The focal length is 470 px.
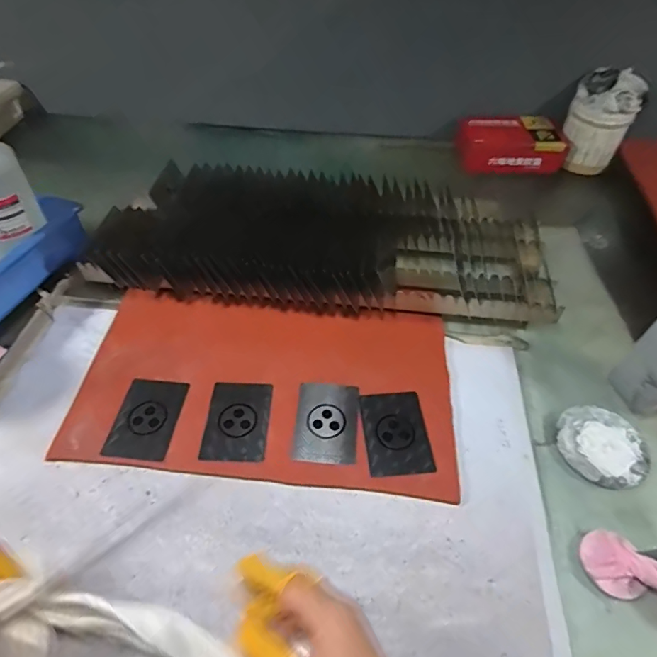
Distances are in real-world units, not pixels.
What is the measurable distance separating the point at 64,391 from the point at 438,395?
39.9 cm

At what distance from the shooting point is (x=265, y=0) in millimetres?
893

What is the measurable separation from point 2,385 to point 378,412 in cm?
40.5

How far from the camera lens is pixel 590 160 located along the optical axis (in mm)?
775

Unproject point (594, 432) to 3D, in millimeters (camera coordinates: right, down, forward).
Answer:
(265, 103, 479)

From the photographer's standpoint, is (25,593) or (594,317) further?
(594,317)

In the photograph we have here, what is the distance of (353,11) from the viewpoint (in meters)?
0.985

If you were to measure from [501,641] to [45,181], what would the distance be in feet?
3.155

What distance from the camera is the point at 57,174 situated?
0.861m

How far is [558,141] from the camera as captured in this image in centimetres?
76.9

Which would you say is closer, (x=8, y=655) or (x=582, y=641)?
(x=8, y=655)

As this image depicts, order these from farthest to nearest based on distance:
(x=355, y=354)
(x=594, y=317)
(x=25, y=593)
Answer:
(x=594, y=317) > (x=355, y=354) > (x=25, y=593)

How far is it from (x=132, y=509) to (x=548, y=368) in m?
0.460

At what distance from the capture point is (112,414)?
473 mm

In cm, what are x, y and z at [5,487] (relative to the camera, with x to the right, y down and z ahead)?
(-29.8, 14.6, 43.3)

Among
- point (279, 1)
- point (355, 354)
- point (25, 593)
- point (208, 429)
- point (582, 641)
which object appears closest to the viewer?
point (25, 593)

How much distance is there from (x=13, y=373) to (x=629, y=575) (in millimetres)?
619

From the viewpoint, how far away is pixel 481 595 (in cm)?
38.4

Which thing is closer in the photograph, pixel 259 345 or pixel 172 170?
pixel 259 345

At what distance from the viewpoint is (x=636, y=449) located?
0.473 meters

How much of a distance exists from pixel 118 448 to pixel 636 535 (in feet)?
1.567

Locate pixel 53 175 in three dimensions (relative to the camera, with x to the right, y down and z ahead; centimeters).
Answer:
(-51.2, -28.5, 85.9)

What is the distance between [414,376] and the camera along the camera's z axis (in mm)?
511
